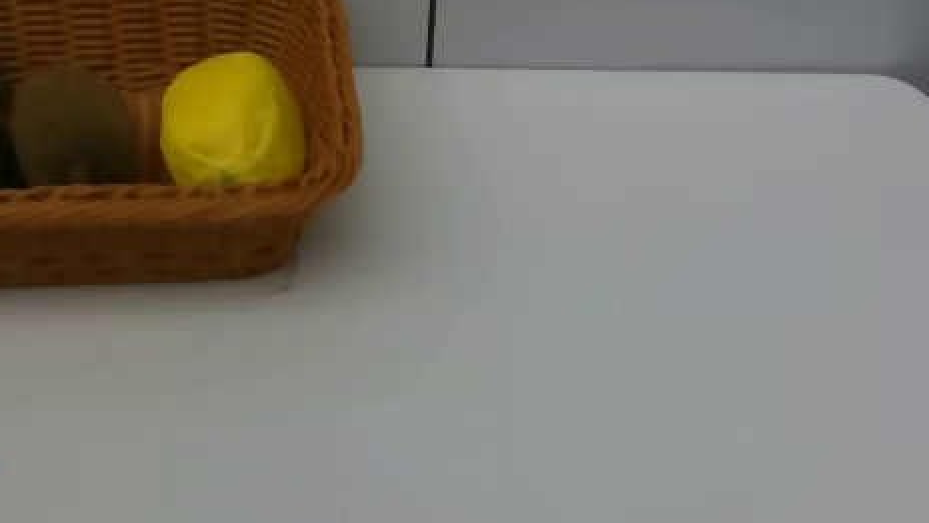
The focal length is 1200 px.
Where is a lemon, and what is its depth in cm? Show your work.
Position in the image: (233, 115)
Opposite edges: (162, 120), (298, 116)
Size in pixels = √((298 − 162)² + (120 − 116)²) = 136 px
Actual size ≈ 5.4 cm
Depth = focal length × actual size / size in pixels = 1200 × 5.4 / 136 = 47.6 cm
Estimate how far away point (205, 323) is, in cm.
48.0
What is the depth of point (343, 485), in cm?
42.7
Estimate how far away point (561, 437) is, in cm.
44.3
